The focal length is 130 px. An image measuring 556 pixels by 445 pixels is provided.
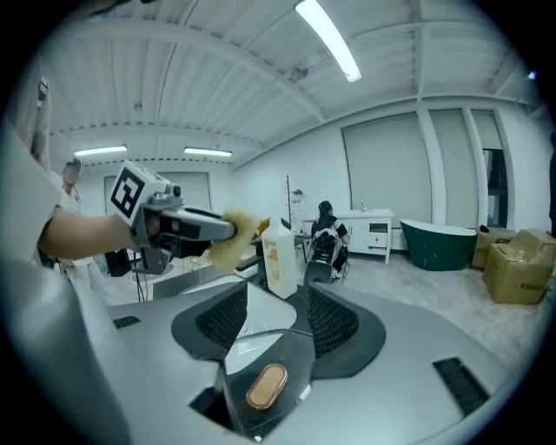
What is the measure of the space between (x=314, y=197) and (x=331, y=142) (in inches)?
52.53

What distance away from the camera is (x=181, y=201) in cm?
18.9

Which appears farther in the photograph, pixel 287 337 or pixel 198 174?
pixel 198 174

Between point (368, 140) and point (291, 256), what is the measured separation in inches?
116.97

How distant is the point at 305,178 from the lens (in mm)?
3102

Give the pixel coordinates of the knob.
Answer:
(267,385)

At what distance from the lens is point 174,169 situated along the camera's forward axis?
146.62 inches

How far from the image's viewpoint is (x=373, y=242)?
5.904 feet

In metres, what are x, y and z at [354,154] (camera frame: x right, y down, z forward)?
(1.594, -1.364, 2.310)

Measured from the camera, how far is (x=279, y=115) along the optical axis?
233.8 centimetres

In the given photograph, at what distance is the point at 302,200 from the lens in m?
3.214

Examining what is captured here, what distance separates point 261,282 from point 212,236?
40.7cm

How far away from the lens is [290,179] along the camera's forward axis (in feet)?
11.070

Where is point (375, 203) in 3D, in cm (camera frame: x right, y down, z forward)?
(190.7, -32.3, 219.4)

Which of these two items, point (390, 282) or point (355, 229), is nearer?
point (390, 282)

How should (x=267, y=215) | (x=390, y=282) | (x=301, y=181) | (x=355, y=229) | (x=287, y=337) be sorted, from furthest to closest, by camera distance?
(x=267, y=215) → (x=301, y=181) → (x=355, y=229) → (x=390, y=282) → (x=287, y=337)

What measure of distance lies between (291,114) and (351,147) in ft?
4.733

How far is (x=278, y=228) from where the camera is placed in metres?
0.392
